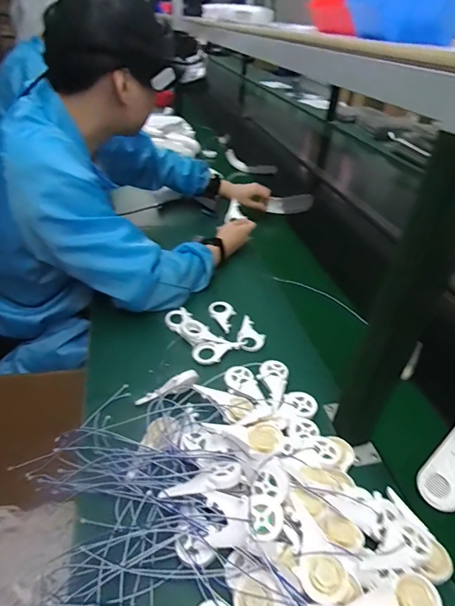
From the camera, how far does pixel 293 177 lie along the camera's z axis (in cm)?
238.7

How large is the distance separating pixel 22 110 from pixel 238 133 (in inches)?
73.88

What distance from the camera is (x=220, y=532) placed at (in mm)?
400

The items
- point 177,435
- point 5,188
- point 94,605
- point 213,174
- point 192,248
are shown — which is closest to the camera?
point 94,605

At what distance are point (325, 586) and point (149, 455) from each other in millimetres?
236

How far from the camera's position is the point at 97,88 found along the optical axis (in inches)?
25.51

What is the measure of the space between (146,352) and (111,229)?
0.215m

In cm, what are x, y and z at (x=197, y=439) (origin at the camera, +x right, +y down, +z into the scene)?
(-3.9, 17.9, 50.8)

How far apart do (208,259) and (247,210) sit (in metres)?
0.360

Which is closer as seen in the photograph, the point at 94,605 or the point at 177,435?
the point at 94,605

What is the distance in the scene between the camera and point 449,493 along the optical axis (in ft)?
1.596

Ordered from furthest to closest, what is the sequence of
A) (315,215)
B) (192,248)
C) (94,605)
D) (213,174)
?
(315,215) > (213,174) > (192,248) > (94,605)

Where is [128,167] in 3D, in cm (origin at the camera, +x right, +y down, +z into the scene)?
(-24.4, -33.5, 96.0)

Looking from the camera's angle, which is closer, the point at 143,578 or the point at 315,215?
the point at 143,578

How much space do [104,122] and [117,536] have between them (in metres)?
0.656

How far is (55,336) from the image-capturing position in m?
0.833

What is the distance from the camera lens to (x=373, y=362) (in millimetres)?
448

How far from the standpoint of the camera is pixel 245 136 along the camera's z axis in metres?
2.309

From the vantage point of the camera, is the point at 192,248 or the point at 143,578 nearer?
the point at 143,578

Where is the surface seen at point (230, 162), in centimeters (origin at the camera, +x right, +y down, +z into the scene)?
(1.3, -55.0, 152.2)

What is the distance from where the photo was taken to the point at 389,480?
50.3 centimetres

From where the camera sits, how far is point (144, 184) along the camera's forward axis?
3.507 feet

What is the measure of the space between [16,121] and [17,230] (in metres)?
0.169
